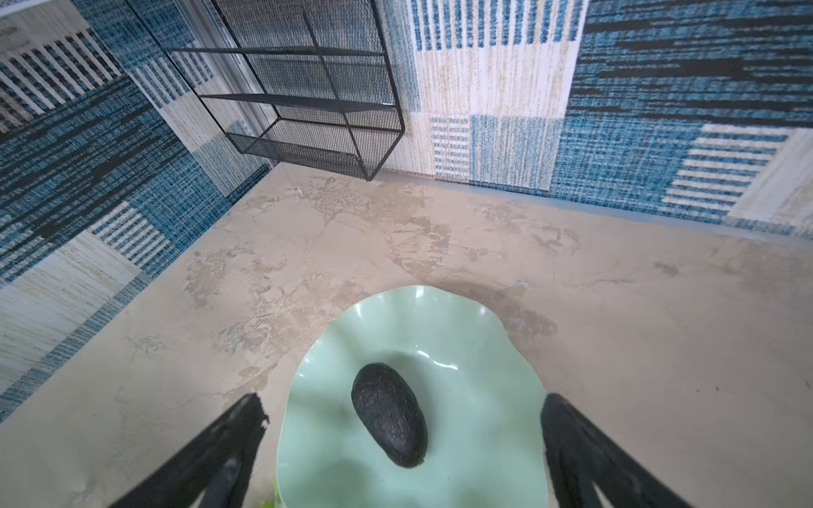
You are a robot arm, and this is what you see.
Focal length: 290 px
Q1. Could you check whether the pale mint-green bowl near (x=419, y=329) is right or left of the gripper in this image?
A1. right

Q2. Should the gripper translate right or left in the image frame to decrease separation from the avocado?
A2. left

